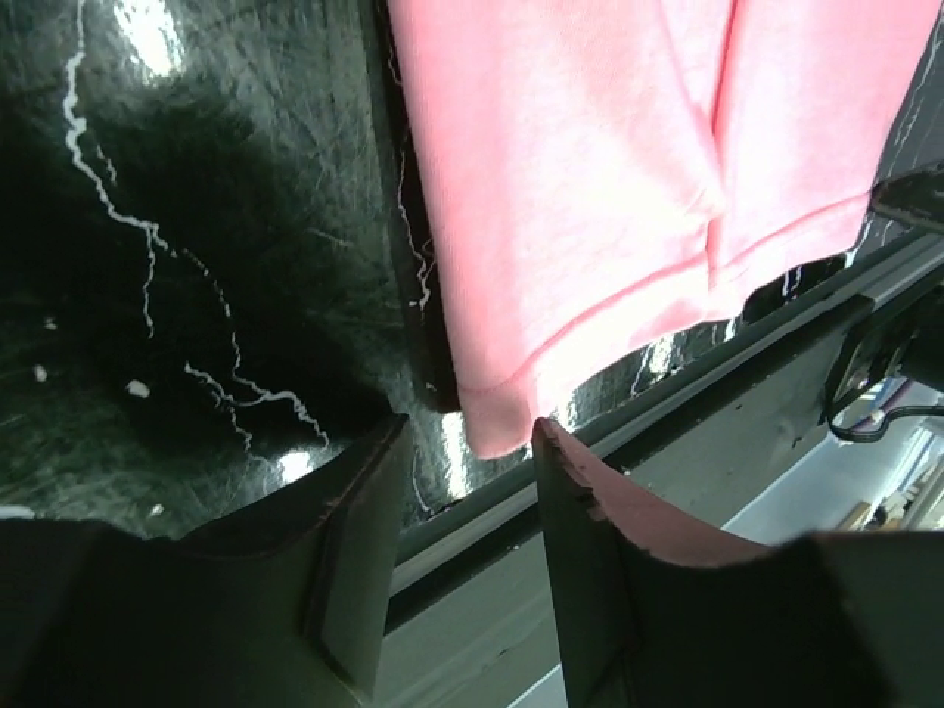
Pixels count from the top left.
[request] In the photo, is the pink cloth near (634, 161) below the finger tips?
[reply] no
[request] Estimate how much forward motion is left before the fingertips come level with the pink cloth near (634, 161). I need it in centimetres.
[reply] about 5.3 centimetres
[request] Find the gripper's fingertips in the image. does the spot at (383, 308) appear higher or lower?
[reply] higher
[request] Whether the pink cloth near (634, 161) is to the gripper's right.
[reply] yes
